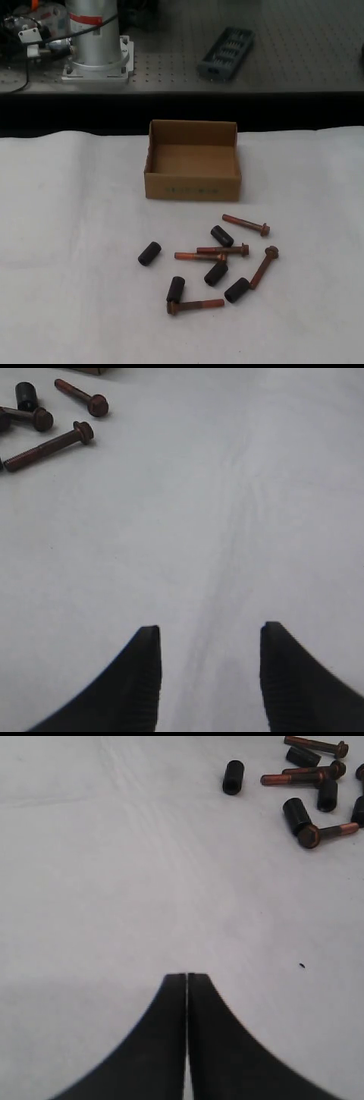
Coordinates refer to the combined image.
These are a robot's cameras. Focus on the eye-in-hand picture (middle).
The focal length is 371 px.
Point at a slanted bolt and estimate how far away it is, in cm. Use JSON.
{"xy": [49, 446], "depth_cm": 30.6}
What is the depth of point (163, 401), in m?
0.378
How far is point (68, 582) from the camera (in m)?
0.235
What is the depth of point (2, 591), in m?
0.227
